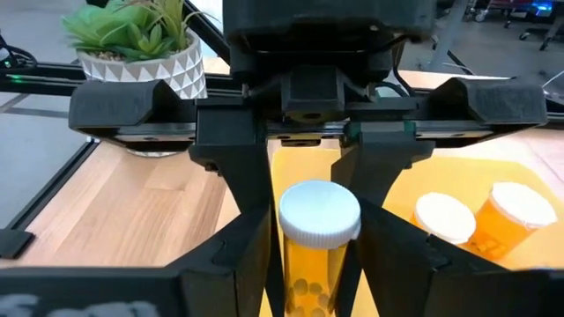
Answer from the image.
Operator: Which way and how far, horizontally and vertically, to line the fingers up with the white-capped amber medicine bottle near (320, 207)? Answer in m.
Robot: 0.001 to the right; 0.010 up
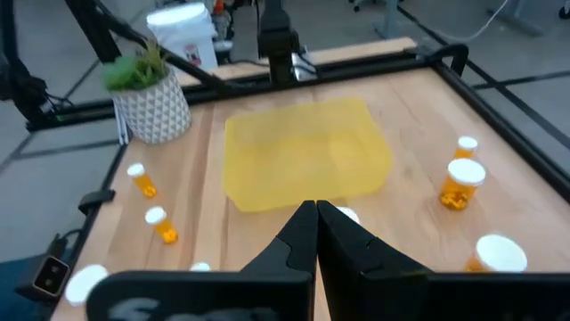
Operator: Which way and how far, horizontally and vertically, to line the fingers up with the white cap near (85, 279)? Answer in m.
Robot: 0.246 to the left; 0.191 down
